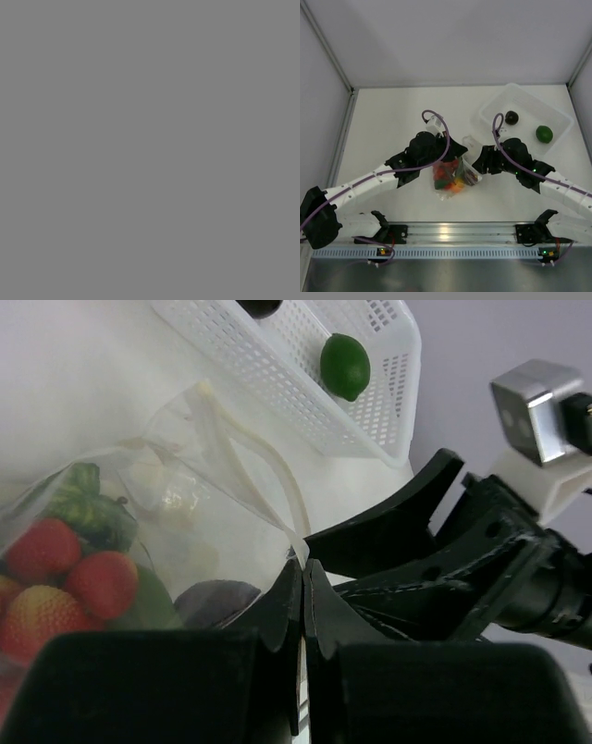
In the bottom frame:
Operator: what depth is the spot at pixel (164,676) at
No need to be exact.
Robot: Approximately 3 cm.
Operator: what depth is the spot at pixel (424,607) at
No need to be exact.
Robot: Approximately 17 cm.
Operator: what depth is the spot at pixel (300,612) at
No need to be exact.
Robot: Approximately 9 cm.
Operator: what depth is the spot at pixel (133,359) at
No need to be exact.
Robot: Approximately 32 cm.
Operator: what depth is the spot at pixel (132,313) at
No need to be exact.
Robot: Approximately 33 cm.
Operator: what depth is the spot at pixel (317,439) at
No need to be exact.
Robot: Approximately 45 cm.
